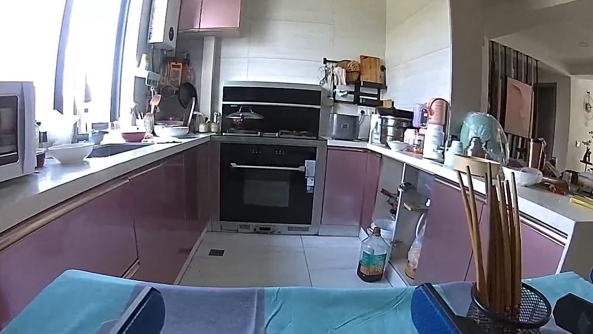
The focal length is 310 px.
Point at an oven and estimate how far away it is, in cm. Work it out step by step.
Pixel: (271, 179)
Edge pixels: (220, 183), (322, 187)
Size in the image = √((322 − 220)² + (187 − 183)²) = 102 px
True size ≈ 81.0 cm
Depth = focal length × true size ÷ size in the image = 310 × 81.0 ÷ 102 = 246.2 cm
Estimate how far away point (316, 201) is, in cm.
244.7
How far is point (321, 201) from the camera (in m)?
2.45
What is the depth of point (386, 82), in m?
2.64
